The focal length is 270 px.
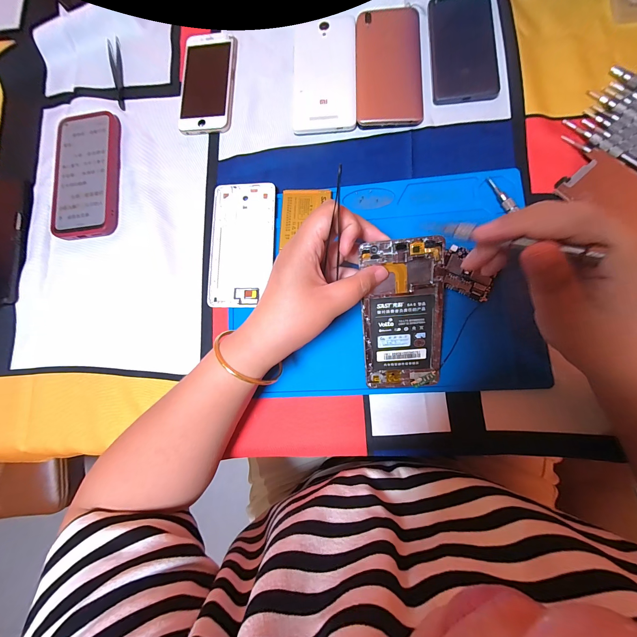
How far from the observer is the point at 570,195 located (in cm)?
28.1

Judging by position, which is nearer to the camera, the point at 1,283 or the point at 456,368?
the point at 456,368

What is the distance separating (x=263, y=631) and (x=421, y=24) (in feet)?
1.888

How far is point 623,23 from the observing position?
29.7cm

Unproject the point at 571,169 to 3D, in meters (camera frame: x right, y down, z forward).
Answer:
(0.262, -0.154, 0.283)

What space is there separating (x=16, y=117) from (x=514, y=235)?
2.055 ft

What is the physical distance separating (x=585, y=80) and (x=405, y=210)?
9.44 inches

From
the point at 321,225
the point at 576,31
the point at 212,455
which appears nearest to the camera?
the point at 321,225

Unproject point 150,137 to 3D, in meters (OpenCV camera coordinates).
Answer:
(-0.212, -0.229, 0.346)

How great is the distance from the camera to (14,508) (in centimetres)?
64.8

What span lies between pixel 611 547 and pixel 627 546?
0.016m

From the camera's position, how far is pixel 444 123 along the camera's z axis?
310 mm

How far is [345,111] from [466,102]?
134 mm

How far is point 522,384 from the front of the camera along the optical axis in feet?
0.854

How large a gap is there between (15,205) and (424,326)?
51.1 centimetres

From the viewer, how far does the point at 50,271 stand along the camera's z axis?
1.110 ft

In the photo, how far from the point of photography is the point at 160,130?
13.58 inches

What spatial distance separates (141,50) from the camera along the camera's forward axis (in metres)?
0.363

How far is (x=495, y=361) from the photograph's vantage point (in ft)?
0.878

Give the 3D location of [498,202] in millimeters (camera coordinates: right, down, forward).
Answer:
(188, -121, 285)

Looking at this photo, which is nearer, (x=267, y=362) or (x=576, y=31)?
(x=267, y=362)

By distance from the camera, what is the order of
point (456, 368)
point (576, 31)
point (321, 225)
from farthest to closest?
point (576, 31)
point (456, 368)
point (321, 225)
